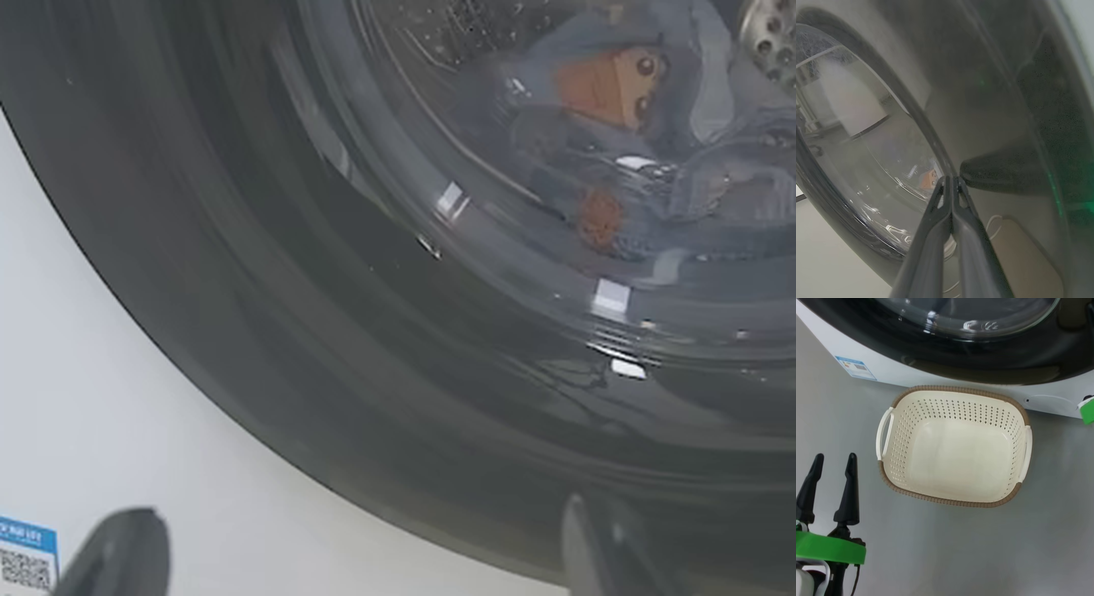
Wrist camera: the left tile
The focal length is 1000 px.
### 0.58 meters — is pixel 400,310 closer than that to the camera?
A: No B: Yes
B: Yes

### I'd like to know the distance between pixel 595,452 and pixel 109,41.
A: 1.708 meters B: 0.843 meters C: 0.416 meters D: 0.205 meters
D: 0.205 meters

### Distance, pixel 265,330 to pixel 758,578?
A: 0.191 meters B: 0.802 meters C: 0.391 meters
A: 0.191 meters

### Need depth of pixel 265,330 from the camera.
A: 0.208 meters B: 0.330 meters
B: 0.330 meters

### Of the two, pixel 109,41 and pixel 595,452, which one is farther back?
A: pixel 595,452 B: pixel 109,41
A: pixel 595,452

### i need the depth for pixel 78,311
A: 0.382 meters B: 0.813 meters
A: 0.382 meters

### Find the distance between pixel 364,272 and pixel 78,311.
A: 0.085 meters B: 0.178 meters C: 0.123 meters
C: 0.123 meters

### Is the gap between the camera and pixel 364,272 smaller than 0.2 meters?
A: Yes B: No
B: No

